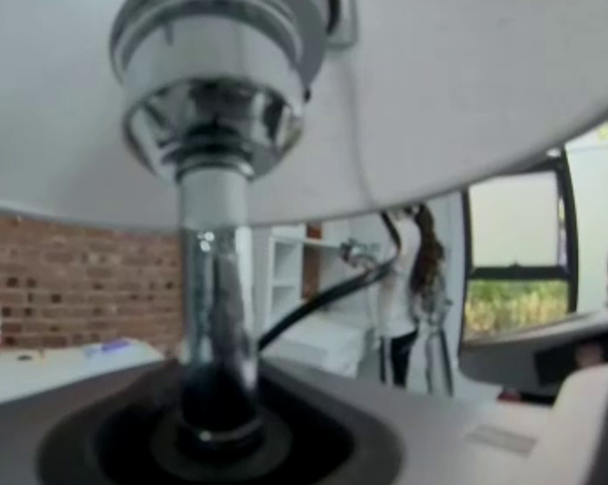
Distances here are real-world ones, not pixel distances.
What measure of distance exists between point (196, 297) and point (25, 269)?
1126 mm

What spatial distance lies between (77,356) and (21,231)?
530 mm

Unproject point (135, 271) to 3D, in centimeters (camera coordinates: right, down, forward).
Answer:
(-74.5, 14.2, 101.9)

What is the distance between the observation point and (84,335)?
2.661 ft

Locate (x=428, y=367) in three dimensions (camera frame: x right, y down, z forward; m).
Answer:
(0.751, 0.707, 1.504)

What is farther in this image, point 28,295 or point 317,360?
point 317,360

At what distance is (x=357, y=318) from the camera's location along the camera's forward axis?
74.94 inches

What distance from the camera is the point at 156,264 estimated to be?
1112mm

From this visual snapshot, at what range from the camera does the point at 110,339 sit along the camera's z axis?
35.88 inches

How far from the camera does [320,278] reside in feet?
7.592

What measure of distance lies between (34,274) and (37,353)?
31.3 centimetres

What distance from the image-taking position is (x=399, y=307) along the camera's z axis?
56.88 inches

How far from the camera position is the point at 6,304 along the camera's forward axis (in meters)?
0.548

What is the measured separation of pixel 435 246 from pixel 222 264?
1.631 metres

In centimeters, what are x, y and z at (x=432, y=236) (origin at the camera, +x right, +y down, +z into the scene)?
(72.4, -2.9, 152.4)

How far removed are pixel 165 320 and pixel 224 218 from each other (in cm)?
132.4

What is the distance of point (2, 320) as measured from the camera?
0.533 m

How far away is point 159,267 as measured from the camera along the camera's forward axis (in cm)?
112.8

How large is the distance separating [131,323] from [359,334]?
46.08 inches
